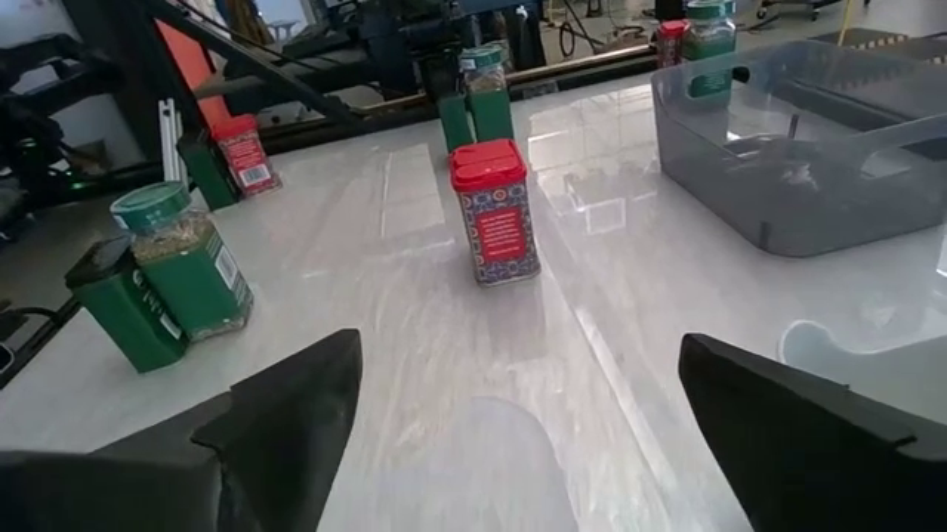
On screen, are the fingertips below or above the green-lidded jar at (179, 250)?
below
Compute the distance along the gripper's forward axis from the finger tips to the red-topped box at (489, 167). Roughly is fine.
roughly 23 centimetres
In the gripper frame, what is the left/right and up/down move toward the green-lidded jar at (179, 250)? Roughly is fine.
left by 21 centimetres; down by 4 centimetres
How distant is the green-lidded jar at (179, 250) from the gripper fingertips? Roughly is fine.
roughly 29 centimetres
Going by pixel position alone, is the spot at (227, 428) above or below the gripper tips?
below
